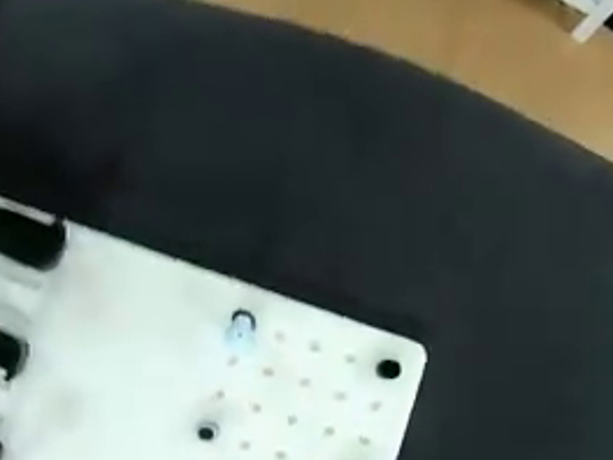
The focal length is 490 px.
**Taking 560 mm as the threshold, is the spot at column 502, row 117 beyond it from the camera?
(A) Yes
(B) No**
(B)

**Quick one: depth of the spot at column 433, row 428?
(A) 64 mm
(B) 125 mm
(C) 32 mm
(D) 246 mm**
(D)

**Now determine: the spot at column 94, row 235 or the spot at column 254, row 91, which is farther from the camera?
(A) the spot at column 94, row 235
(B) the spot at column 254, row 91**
(B)

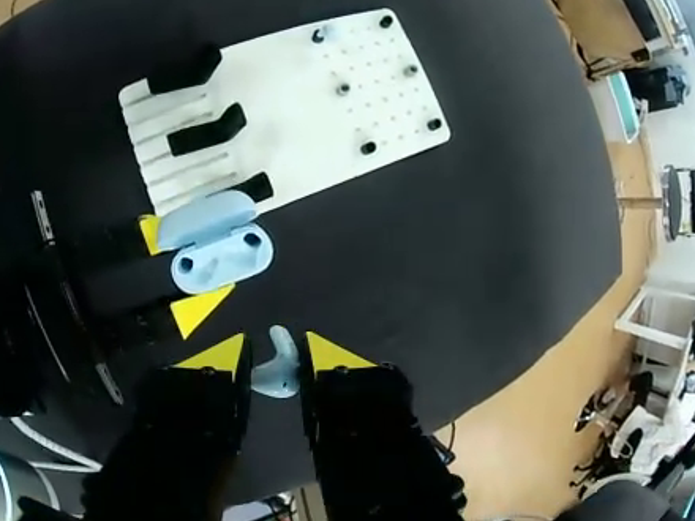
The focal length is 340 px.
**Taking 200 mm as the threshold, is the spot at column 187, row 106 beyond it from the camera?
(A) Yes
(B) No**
(A)

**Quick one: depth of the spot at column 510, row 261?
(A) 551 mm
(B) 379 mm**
(B)

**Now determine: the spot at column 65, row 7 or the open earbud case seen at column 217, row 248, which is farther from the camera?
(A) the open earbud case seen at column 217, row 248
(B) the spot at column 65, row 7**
(B)

